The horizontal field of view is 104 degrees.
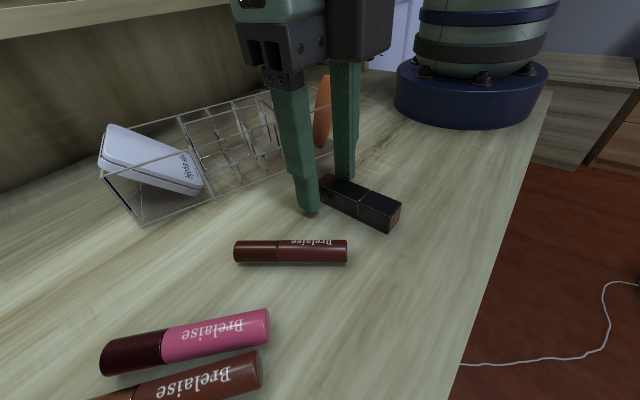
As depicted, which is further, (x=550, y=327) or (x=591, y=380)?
(x=550, y=327)

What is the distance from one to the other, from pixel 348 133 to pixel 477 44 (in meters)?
0.186

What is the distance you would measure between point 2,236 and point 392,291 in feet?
1.114

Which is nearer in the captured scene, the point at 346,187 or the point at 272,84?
the point at 272,84

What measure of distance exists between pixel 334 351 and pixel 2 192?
400 mm

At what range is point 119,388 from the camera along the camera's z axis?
131 mm

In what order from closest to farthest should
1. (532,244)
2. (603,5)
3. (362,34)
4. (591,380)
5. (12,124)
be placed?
(362,34) → (12,124) → (591,380) → (532,244) → (603,5)

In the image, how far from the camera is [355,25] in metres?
0.112

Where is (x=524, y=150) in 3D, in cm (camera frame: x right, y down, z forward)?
(21.1, -5.1, 25.9)

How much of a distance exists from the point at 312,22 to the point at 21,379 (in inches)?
9.57

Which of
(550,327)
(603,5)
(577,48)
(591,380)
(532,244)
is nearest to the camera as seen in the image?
(591,380)

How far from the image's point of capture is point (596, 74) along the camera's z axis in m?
1.156

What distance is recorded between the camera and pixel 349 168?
0.726 feet

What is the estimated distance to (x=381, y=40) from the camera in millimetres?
127

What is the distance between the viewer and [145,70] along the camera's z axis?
339mm

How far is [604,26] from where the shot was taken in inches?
52.72

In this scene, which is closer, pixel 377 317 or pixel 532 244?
pixel 377 317

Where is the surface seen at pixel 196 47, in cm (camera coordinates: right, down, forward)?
(-18.6, -22.9, 37.7)

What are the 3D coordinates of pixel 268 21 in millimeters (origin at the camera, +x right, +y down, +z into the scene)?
(-23, -80, 112)

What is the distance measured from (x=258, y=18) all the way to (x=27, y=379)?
0.741ft

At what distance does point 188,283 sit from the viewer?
174mm

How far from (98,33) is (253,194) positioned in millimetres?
275

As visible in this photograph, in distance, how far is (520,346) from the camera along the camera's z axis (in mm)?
775
